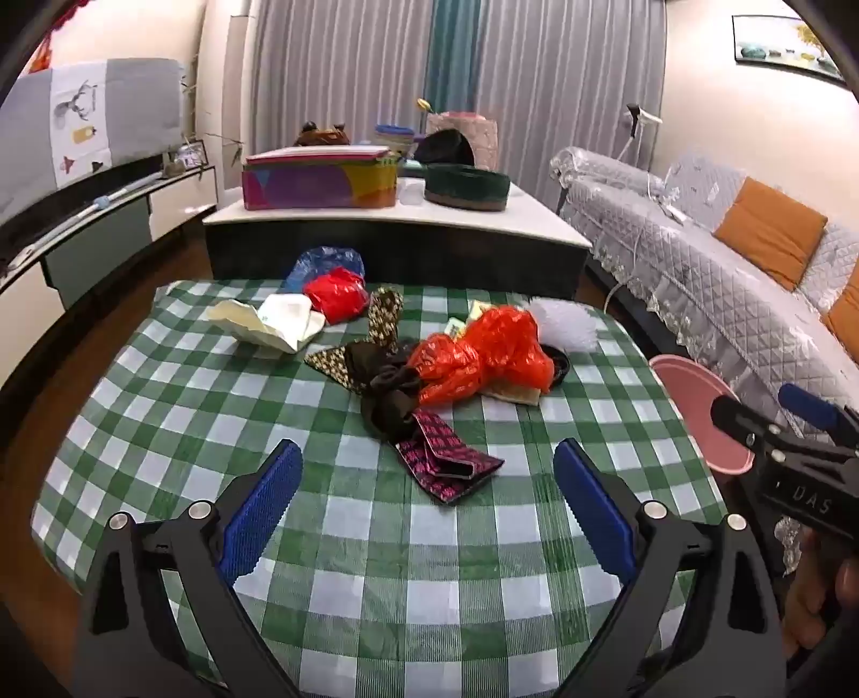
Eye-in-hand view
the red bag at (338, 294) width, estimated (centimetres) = 6.7
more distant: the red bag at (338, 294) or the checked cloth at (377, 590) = red bag
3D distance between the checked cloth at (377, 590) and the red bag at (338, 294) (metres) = 0.307
